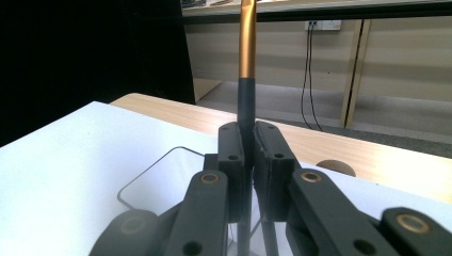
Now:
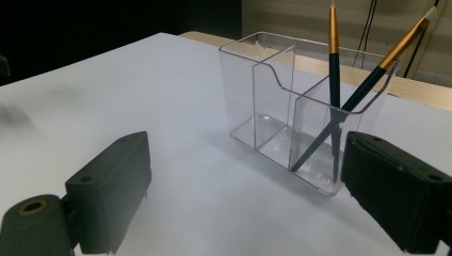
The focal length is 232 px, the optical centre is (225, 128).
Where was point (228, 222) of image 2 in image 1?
out of view
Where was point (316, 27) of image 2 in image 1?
[262, 62]
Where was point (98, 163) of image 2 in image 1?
on the gripper
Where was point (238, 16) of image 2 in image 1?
[186, 60]
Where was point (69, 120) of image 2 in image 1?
out of view
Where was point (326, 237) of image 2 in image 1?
out of view
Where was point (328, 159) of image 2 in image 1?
out of view
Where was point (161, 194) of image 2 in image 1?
out of view
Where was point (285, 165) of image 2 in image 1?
out of view
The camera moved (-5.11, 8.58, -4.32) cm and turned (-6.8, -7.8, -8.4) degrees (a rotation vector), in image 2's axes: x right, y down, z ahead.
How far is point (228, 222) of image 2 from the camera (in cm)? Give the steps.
Same point in image 1: out of view, so can't triangulate
Depth by eye ≈ 18.5 cm
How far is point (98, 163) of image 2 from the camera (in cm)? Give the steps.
Same point in image 1: it moves with the camera, so can't triangulate
Depth by eye ≈ 6.9 cm
